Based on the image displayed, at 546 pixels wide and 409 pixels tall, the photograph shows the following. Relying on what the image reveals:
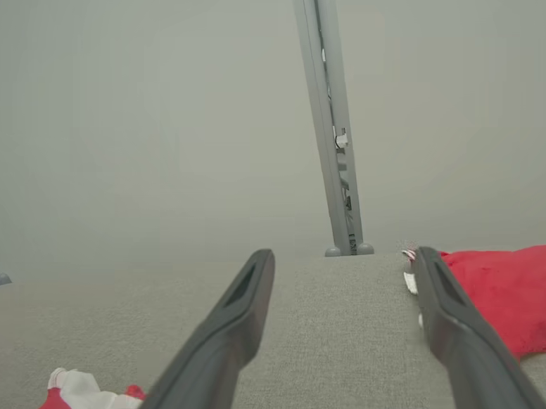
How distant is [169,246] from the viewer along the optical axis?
88.9 cm

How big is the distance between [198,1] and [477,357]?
2.519 feet

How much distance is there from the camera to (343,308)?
34.3 centimetres

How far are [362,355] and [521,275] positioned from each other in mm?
167

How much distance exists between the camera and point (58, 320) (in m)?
0.479

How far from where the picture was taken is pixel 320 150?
2.339 feet

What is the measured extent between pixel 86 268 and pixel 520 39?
1096mm

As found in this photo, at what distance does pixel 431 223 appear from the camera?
0.691 meters

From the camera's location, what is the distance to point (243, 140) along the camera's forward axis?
2.464 ft

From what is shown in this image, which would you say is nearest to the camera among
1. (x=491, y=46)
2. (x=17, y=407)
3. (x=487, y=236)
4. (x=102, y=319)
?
(x=17, y=407)

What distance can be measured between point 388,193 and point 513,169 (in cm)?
24.7

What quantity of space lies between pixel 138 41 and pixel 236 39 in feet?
0.649

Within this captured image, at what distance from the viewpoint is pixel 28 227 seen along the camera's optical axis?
99.1cm

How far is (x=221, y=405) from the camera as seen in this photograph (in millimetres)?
72

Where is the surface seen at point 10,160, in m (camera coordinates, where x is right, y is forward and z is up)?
(-0.608, 0.933, 0.100)

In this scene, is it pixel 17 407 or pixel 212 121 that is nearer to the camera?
pixel 17 407

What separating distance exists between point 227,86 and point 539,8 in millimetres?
571

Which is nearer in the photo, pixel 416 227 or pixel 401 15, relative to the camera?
pixel 401 15

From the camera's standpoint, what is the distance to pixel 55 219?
0.958 metres

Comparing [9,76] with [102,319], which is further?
[9,76]

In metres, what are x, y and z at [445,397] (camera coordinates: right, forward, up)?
(0.120, 0.218, -0.137)

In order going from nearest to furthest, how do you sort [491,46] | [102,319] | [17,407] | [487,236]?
[17,407]
[102,319]
[491,46]
[487,236]

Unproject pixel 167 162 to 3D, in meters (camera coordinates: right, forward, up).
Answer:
(-0.225, 0.820, 0.089)
